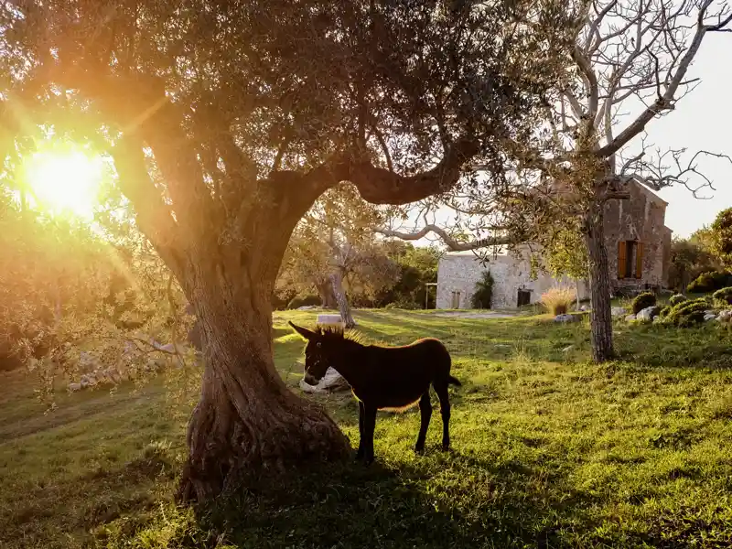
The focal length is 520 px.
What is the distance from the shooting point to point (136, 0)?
784cm

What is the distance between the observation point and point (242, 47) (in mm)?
7977

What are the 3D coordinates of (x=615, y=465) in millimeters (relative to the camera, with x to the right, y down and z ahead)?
(4014, 3071, 8352)

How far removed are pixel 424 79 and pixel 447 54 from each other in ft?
1.54

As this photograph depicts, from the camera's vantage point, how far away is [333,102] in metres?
7.42

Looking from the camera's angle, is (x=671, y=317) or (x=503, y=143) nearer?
(x=503, y=143)

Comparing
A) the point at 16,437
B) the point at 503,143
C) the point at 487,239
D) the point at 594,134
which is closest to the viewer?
the point at 503,143

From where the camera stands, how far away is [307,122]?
745cm

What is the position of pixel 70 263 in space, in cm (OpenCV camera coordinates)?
(-776, -30, 1365)

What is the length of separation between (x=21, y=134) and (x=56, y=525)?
6709mm

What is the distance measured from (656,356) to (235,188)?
1429cm

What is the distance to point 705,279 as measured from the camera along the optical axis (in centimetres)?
3766

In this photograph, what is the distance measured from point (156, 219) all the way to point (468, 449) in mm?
7059

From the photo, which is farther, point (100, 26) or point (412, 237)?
point (412, 237)

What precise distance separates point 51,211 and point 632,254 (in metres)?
37.5

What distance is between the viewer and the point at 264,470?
8.62 meters

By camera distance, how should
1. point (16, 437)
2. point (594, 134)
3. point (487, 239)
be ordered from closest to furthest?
point (487, 239) < point (594, 134) < point (16, 437)

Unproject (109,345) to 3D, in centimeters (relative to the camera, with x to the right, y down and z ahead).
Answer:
(-649, 179, 1312)

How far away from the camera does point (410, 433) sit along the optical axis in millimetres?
11164

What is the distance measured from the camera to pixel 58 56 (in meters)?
8.05

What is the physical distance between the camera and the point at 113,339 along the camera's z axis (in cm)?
1341

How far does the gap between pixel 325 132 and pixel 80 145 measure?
15.6ft

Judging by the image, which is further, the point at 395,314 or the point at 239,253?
the point at 395,314
